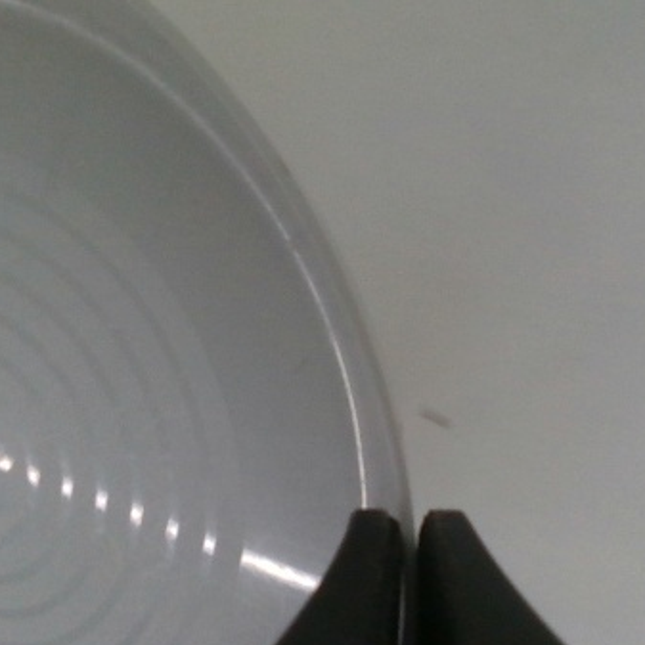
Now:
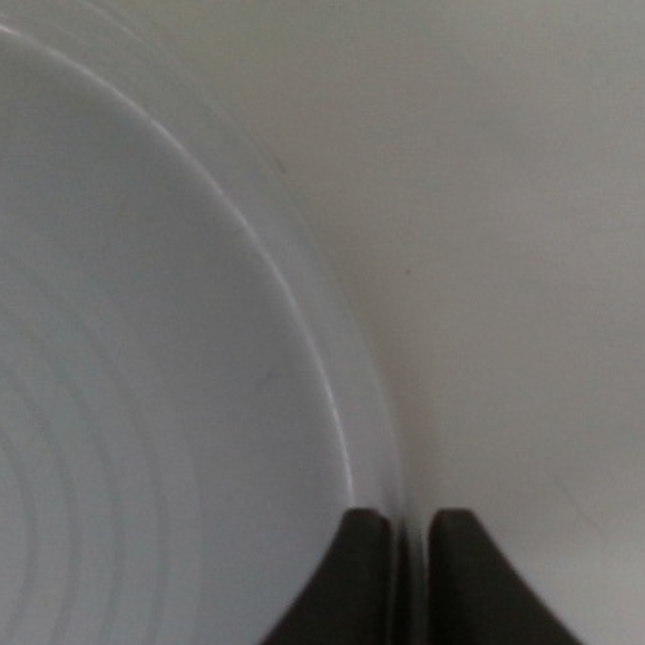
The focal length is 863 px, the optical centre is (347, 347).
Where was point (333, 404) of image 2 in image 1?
[313, 173]
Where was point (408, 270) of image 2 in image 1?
[353, 98]
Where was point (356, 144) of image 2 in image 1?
[325, 31]
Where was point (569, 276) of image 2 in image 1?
[439, 96]
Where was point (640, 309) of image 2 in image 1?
[477, 111]
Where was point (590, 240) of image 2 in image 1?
[449, 75]
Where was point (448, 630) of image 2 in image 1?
on the gripper
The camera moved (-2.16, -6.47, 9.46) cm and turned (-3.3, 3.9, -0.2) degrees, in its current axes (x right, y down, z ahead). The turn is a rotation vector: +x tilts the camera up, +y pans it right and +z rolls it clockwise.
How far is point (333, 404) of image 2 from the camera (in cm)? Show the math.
In image 1: (313, 173)
Lens distortion: small
With the camera's turn undone = (313, 173) rotated by (3.3, -3.9, 0.2) degrees = (254, 119)
Disparity in y = 119 - 404 = -285 px
Pixels from centre = 119 - 347 = -228 px
Depth = (focal length * move down - pixels from centre * move ahead) / disparity = (863 * (-6.47) - (-228) * 9.46) / (-285) = (-5583.61 - (-2156.88)) / (-285) = -3426.73 / (-285) = 12.0 cm
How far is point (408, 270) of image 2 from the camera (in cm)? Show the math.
In image 1: (353, 98)
Lens distortion: small
With the camera's turn undone = (353, 98) rotated by (3.3, -3.9, 0.2) degrees = (295, 43)
Disparity in y = 43 - 270 = -227 px
Pixels from centre = 43 - 347 = -304 px
Depth = (focal length * move down - pixels from centre * move ahead) / disparity = (863 * (-6.47) - (-304) * 9.46) / (-227) = (-5583.61 - (-2875.84)) / (-227) = -2707.77 / (-227) = 11.9 cm
